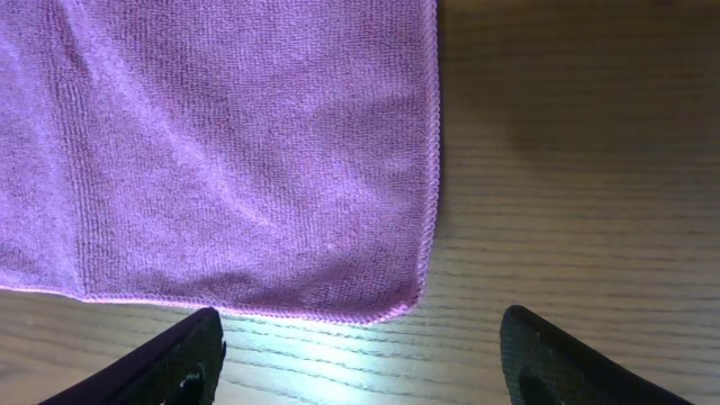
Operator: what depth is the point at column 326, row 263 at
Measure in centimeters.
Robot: Approx. 15.9 centimeters
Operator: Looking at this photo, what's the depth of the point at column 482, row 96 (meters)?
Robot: Approx. 0.137 meters
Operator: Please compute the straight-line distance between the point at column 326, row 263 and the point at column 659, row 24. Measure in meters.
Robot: Approx. 0.150 meters
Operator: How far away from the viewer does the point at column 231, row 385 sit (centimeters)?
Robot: Approx. 18.7 centimeters
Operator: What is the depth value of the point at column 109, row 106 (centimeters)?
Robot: Approx. 16.0 centimeters
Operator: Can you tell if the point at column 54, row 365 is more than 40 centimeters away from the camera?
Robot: No
